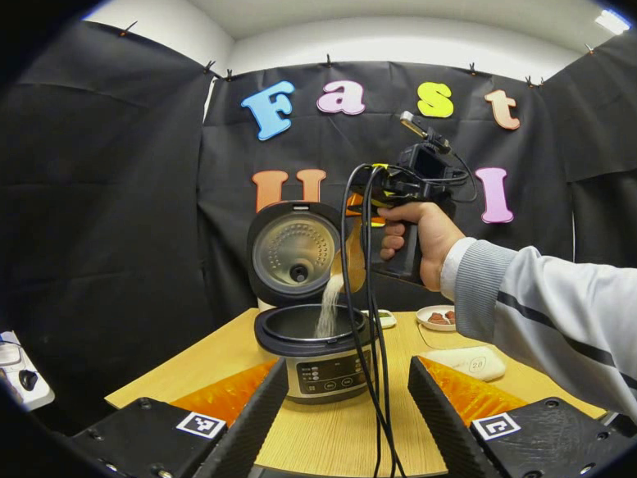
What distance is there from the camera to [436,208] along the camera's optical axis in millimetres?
290

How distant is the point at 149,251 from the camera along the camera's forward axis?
93.6 cm

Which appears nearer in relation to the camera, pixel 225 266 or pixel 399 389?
pixel 399 389

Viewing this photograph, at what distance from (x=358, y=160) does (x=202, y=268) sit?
0.93 metres

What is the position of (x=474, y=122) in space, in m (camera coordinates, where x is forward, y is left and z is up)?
(1.042, -0.762, 0.696)

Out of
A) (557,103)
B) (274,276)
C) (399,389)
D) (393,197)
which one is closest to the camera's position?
(393,197)

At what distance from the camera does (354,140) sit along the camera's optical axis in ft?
3.79

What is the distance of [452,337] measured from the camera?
0.66 meters

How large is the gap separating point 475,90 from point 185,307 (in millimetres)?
1933

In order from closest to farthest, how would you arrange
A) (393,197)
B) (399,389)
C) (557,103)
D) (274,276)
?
1. (393,197)
2. (399,389)
3. (274,276)
4. (557,103)

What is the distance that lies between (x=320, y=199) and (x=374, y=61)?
94.1 cm

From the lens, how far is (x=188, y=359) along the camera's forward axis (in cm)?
57.2

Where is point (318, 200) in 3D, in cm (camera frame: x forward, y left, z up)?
(117.5, 0.3, 19.8)

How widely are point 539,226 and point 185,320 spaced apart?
1.78 meters

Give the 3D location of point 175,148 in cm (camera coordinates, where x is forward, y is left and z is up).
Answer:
(102.7, 68.6, 47.3)

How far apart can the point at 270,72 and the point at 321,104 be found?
16.22 inches

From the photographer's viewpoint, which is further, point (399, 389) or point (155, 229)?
point (155, 229)

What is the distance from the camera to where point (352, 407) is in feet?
1.26

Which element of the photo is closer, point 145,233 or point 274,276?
point 274,276

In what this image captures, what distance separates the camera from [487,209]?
40.81 inches

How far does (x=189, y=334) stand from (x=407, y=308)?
1.04 metres

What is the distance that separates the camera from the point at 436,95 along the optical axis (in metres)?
1.06

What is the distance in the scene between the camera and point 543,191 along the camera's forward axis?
3.087 ft
